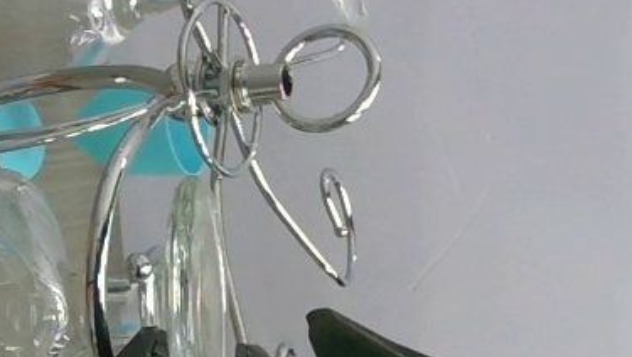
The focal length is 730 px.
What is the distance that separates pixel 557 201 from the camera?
736mm

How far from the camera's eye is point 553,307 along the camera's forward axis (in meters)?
0.740

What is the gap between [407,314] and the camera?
77.3 cm

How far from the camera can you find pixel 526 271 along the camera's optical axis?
29.31 inches

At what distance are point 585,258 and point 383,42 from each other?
0.287m

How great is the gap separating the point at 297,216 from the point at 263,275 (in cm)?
7.7

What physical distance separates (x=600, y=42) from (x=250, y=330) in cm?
45.0

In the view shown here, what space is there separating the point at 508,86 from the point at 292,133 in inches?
8.49

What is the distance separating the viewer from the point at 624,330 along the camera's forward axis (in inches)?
28.58

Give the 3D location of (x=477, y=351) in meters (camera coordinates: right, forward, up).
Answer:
(0.163, 0.758, -0.178)

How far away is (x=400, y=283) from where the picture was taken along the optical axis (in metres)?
0.772

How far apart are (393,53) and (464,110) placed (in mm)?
90

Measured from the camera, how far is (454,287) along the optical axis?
0.761m

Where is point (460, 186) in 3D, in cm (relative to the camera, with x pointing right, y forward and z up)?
(14.0, 75.6, -1.0)

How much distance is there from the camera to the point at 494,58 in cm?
74.3

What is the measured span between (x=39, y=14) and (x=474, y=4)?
1.351ft

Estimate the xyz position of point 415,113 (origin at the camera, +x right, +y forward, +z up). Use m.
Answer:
(0.096, 0.762, 0.062)

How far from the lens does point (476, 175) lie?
29.60 inches
